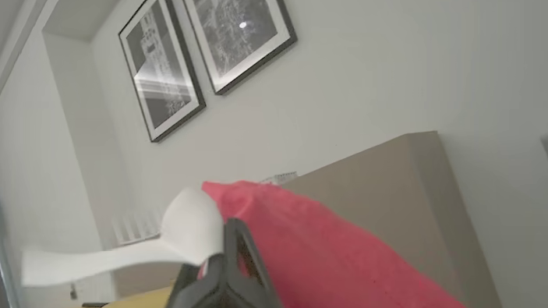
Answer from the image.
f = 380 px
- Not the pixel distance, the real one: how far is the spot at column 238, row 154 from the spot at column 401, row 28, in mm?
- 723 mm.
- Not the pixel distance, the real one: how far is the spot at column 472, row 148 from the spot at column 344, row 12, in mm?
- 559 mm.
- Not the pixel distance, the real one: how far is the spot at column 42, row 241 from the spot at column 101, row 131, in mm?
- 868 mm.
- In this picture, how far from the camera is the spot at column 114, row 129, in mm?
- 2081 mm.
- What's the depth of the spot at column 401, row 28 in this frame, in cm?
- 117.8 cm.
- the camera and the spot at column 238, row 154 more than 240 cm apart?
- No.
